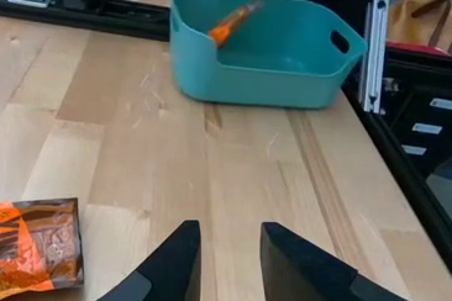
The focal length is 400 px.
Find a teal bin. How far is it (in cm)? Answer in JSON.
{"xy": [261, 48], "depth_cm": 52.4}
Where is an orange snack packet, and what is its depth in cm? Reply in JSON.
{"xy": [16, 251], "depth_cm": 23.5}
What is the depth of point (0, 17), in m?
0.50
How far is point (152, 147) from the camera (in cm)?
35.9
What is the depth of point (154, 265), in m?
0.08
